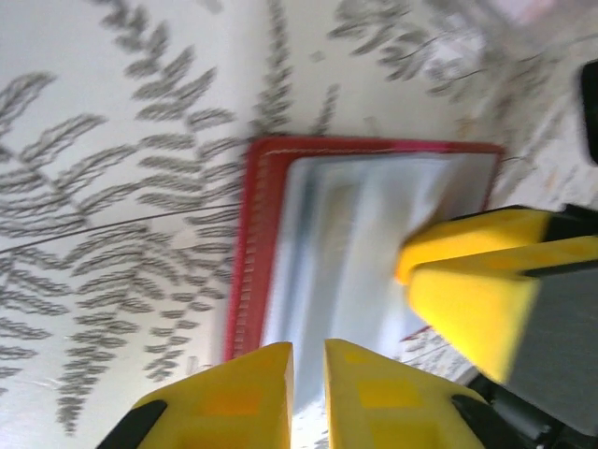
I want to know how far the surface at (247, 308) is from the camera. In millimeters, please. approx. 110 millimeters
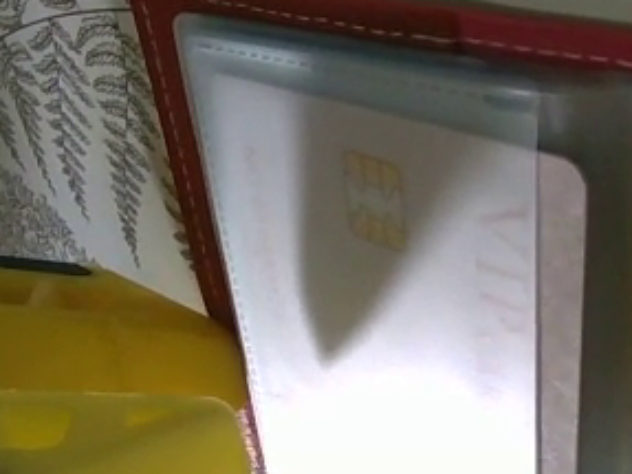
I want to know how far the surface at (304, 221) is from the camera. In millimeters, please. approx. 111 millimeters
